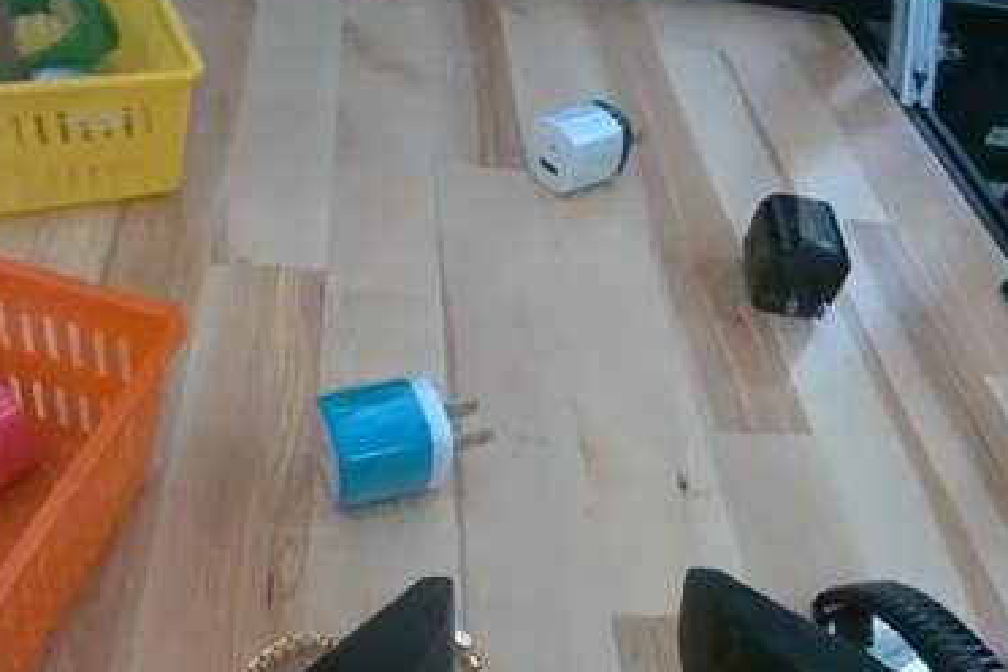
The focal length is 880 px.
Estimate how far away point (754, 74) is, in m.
0.50
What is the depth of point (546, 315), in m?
0.34
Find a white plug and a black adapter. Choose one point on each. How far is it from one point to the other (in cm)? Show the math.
White plug: pixel (583, 136), depth ≈ 37.1 cm
Black adapter: pixel (795, 245), depth ≈ 33.9 cm
Gap in the image plane ≈ 9.5 cm
Depth gap = 37.1 − 33.9 = 3.2 cm
Distance = √(gap in the image plane² + depth gap²) = √(9.5² + 3.2²) = 10.0 cm
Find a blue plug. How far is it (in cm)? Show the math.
Location: (391, 443)
Edge pixels: (390, 379), (414, 491)
Apparent size = √((414 − 390)² + (491 − 379)²) = 115 px
Real size ≈ 3.4 cm
Depth = focal length × real size ÷ apparent size = 880 × 3.4 ÷ 115 = 26.0 cm
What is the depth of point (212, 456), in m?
0.27
